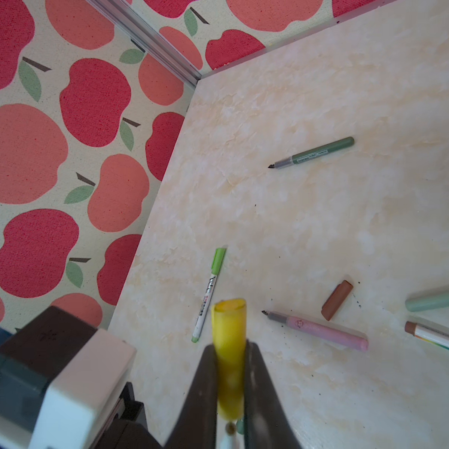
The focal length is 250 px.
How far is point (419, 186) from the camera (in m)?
0.245
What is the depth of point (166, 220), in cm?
56.6
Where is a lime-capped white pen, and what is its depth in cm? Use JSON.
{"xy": [208, 294], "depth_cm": 39.4}
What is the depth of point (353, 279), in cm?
26.2
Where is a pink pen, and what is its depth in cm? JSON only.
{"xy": [318, 326], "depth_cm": 26.5}
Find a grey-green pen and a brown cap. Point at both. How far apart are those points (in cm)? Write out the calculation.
Grey-green pen: pixel (312, 152), depth ≈ 33.2 cm
Brown cap: pixel (337, 300), depth ≈ 25.8 cm
Gap in the image plane ≈ 15.9 cm
Depth gap = 33.2 − 25.8 = 7.4 cm
Distance = √(gap in the image plane² + depth gap²) = √(15.9² + 7.4²) = 17.5 cm
